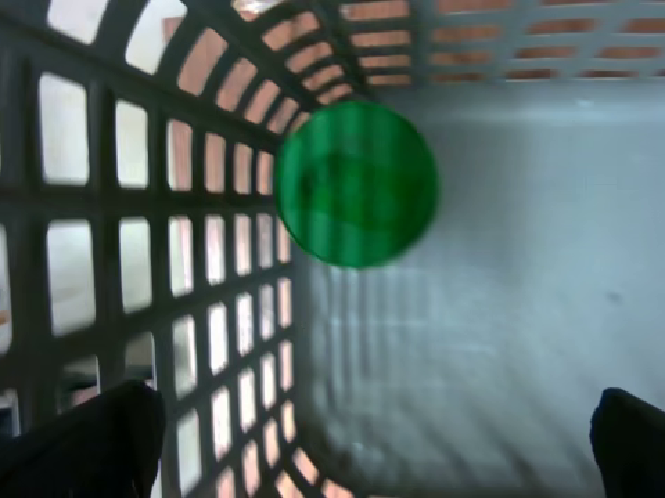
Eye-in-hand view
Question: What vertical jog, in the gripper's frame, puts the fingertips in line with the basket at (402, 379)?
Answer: Down 11.8 centimetres.

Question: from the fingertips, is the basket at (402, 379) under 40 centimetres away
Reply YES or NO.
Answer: YES.

